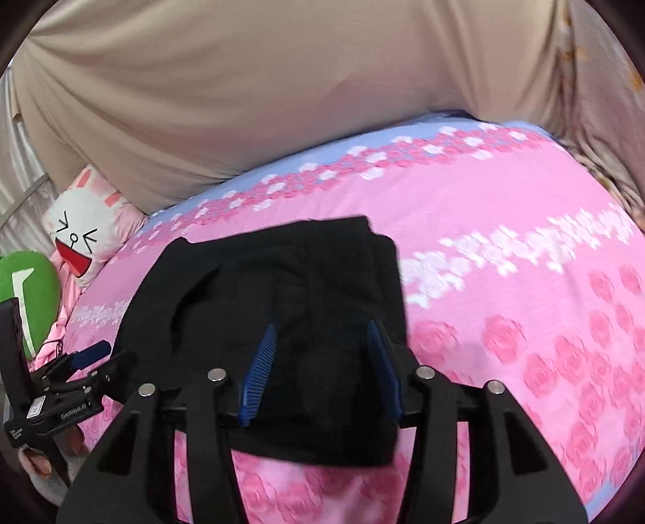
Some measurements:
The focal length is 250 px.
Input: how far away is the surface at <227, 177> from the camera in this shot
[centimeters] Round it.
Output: Approximately 62 centimeters.
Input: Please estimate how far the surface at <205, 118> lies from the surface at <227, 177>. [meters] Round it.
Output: Best guess: 0.20 meters.
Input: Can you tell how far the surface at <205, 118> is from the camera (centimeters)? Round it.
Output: I'd estimate 44 centimeters.
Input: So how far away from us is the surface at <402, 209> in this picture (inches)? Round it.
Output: Approximately 11 inches.
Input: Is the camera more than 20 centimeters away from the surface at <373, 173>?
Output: Yep.
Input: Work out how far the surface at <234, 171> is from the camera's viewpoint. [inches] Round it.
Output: Around 24 inches.
